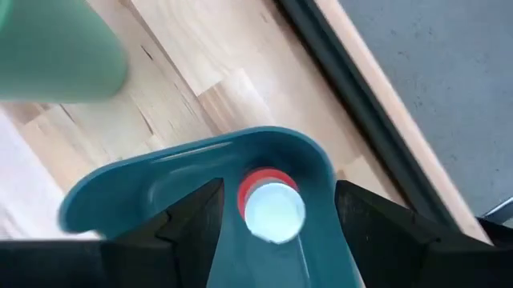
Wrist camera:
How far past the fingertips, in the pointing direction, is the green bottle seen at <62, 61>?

Still 1.4 inches.

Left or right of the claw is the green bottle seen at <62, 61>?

The answer is left.

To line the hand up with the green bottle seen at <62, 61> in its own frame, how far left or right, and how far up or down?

Shift 4.1 inches to the left and 2.0 inches up.

